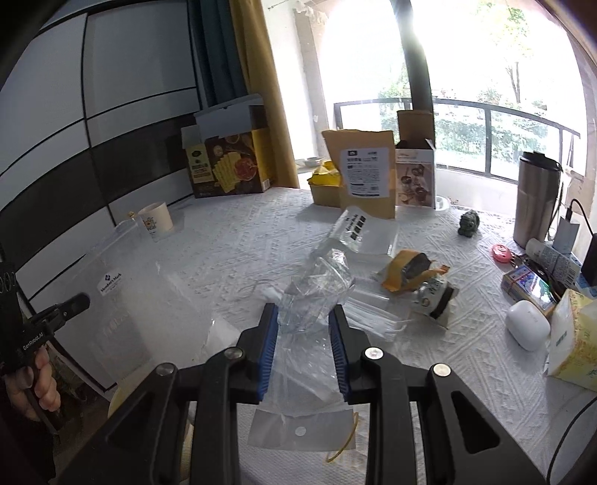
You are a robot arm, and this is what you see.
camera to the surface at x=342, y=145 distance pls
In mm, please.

409 mm or so.

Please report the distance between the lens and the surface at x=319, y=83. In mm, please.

1866 mm.

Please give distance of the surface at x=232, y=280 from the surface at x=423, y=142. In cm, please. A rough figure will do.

roughly 46 cm

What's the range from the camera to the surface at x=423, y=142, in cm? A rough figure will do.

That's 39 cm.

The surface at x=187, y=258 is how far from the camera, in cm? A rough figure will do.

About 43 cm.

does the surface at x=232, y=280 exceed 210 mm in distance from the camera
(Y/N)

Y

